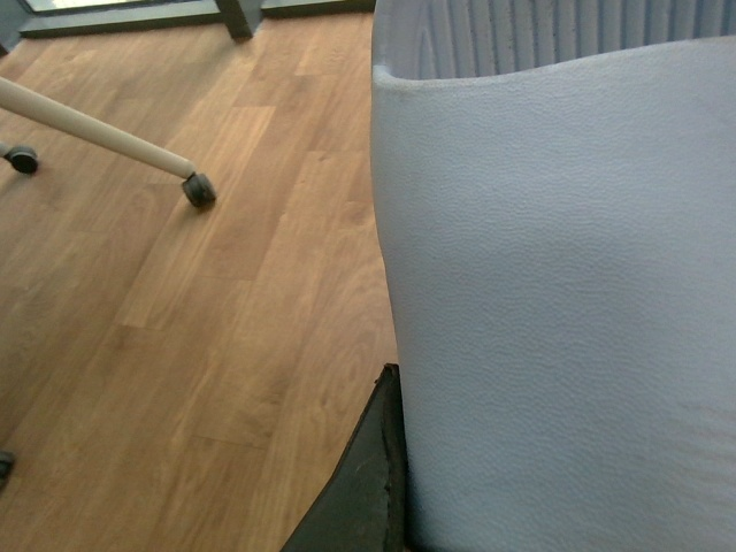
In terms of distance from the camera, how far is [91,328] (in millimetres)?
719

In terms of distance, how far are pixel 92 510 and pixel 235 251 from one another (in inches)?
15.74

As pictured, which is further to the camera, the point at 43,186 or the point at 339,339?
the point at 43,186

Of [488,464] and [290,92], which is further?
[290,92]

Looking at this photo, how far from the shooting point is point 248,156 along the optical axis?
88.4 cm

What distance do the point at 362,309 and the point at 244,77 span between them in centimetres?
74.0

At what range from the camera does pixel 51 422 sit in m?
0.644

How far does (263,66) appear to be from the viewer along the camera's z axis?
1097mm

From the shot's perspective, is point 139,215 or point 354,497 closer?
point 354,497

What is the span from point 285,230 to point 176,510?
42.0 cm

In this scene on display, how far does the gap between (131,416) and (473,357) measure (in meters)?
0.672

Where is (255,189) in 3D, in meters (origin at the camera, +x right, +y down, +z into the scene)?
(-0.200, -0.168, 0.822)

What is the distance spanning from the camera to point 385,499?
2.42 inches

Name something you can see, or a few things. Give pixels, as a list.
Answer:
- pale slide sandal (553, 322)

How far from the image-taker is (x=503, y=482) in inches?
2.47

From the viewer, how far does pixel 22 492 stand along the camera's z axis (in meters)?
0.597

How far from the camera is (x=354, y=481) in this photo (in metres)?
0.063

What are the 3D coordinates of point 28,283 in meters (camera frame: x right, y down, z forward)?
(-0.599, 0.001, 0.803)
